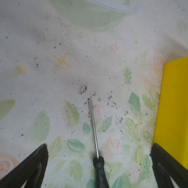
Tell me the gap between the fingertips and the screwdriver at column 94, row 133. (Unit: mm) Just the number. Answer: 107
